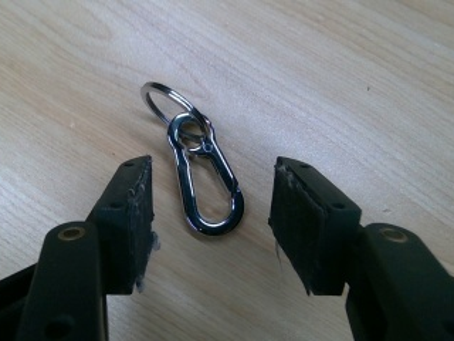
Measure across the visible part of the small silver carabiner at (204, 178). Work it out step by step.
Real size ≈ 6.0 cm
Edge pixels: (172, 90), (223, 231)
Apparent size = √((223 − 172)² + (231 − 90)²) = 150 px
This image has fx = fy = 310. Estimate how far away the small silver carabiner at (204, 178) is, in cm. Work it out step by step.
Distance from the camera = focal length × real size / apparent size = 310 × 6.0 / 150 = 12.4 cm
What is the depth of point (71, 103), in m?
0.12
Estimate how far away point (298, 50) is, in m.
0.13
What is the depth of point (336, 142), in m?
0.13
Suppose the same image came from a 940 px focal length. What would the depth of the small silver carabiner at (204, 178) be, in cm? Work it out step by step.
Distance from the camera = focal length × real size / apparent size = 940 × 6.0 / 150 = 37.6 cm
